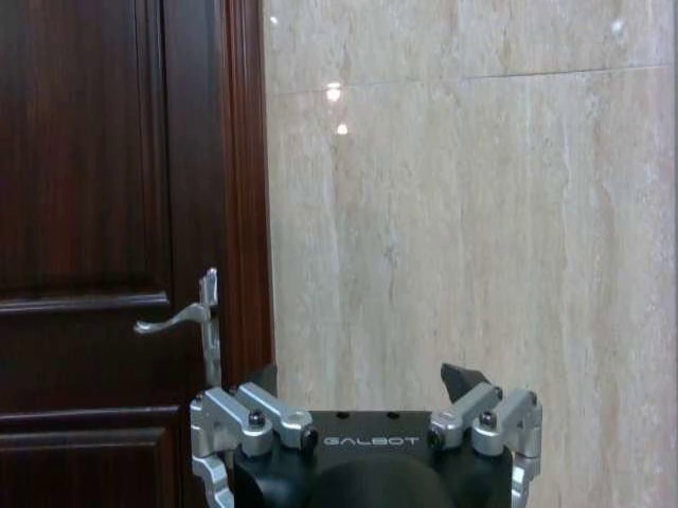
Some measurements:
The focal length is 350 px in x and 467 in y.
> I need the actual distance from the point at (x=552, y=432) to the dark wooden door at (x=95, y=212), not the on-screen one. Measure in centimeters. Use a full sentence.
The real-world distance between the point at (x=552, y=432) and the dark wooden door at (x=95, y=212) is approximately 71.7 cm.
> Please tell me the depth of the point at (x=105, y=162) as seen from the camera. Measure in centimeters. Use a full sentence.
Looking through the camera, the point at (x=105, y=162) is about 55.4 cm away.
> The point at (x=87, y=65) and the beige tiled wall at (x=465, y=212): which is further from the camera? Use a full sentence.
Of the point at (x=87, y=65) and the beige tiled wall at (x=465, y=212), the one sitting further away is the point at (x=87, y=65).
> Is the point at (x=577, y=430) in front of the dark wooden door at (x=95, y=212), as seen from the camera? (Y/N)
Y
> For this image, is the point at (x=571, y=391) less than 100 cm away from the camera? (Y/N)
Y
